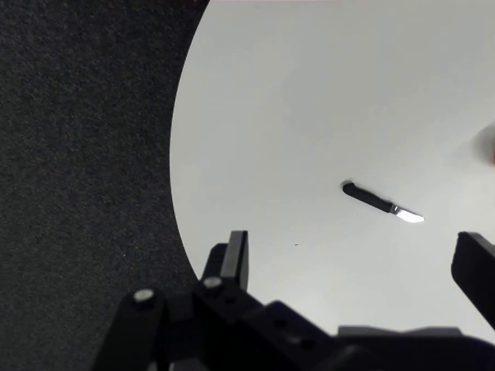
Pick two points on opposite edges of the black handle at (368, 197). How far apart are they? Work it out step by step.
Actual size ~ 10.1 cm
Opposite edges: (343, 185), (390, 209)
Size in pixels = sqrt((390 - 343)**2 + (209 - 185)**2) = 53 px
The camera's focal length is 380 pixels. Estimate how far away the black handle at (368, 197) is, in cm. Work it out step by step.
Depth = focal length * actual size / size in pixels = 380 * 10.1 / 53 = 72.4 cm
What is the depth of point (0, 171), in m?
1.449
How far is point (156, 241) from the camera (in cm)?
159.7
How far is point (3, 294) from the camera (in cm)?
170.5
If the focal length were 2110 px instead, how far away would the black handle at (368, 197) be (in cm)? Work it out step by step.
Depth = focal length * actual size / size in pixels = 2110 * 10.1 / 53 = 402.1 cm
